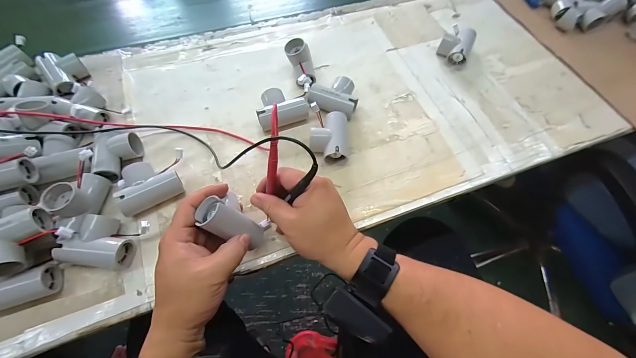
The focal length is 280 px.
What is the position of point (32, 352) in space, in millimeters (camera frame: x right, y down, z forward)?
(-305, 186, 303)

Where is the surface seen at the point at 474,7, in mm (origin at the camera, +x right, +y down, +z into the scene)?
(325, -356, 590)

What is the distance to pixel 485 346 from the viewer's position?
0.782 feet

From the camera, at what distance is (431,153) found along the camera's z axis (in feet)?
1.41

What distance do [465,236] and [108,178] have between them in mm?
1265

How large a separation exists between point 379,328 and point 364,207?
0.15 m

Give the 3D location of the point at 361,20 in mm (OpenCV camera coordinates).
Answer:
(87, -316, 566)

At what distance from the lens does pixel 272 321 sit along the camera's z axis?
0.99m

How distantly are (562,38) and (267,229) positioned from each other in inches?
26.23

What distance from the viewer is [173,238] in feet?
0.92

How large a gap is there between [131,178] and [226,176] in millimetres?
117

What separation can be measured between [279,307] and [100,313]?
0.76 metres

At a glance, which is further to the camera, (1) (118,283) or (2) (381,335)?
(1) (118,283)

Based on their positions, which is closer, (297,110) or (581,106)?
(297,110)

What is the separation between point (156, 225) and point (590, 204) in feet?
2.64

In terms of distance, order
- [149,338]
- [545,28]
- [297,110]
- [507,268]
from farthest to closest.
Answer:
[507,268]
[545,28]
[297,110]
[149,338]

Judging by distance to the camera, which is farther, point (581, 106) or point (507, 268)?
point (507, 268)

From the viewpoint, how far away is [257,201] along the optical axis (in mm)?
324

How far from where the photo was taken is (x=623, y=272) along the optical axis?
56.4cm

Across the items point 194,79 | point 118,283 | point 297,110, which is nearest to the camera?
point 118,283

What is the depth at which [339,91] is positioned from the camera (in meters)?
0.44

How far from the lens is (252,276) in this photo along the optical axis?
104.2cm

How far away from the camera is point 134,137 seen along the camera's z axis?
0.40 metres
